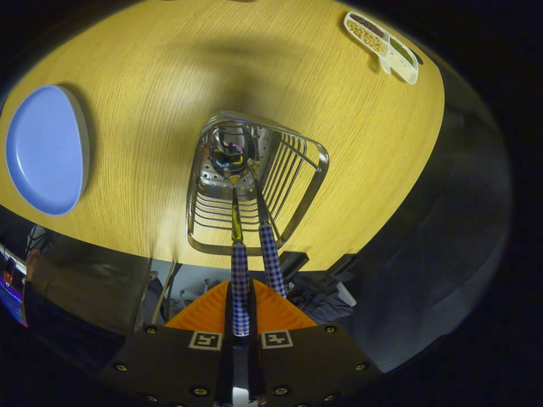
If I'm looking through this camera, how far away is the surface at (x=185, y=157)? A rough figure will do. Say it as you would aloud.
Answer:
one hundred eighty-two millimetres
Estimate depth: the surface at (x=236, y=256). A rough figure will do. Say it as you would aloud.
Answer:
one hundred twenty-six millimetres
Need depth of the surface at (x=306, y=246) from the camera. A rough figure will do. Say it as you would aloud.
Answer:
three hundred thirty-eight millimetres
